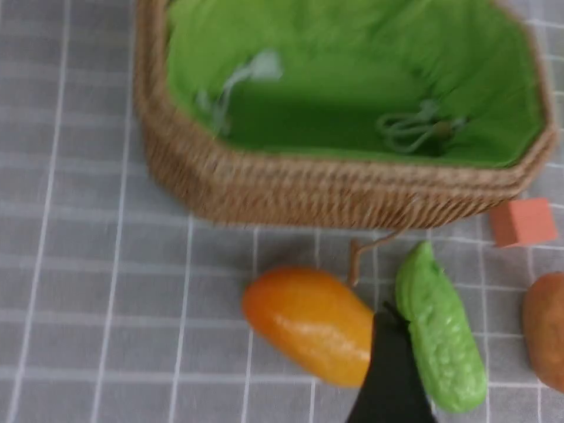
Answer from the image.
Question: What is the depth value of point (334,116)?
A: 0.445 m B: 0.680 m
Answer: A

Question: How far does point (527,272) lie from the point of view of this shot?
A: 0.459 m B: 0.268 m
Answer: A

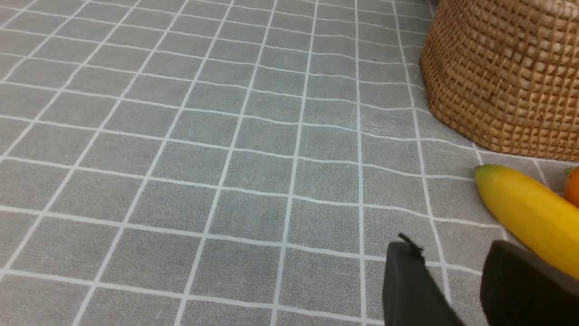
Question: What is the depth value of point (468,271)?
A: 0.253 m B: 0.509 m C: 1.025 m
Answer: A

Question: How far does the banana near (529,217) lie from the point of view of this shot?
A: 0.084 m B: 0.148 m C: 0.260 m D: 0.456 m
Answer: C

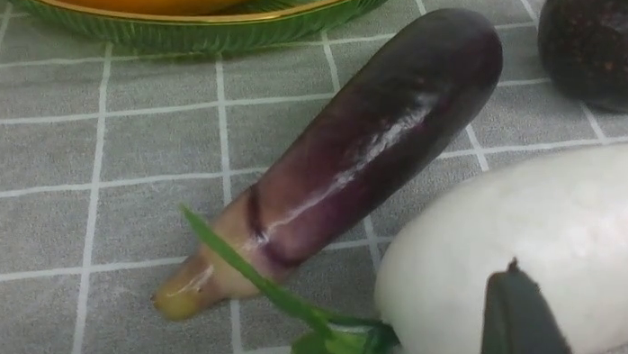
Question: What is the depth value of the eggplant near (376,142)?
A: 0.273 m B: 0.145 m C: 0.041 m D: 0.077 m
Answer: A

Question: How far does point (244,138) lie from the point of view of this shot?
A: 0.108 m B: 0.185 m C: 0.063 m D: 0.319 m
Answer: D

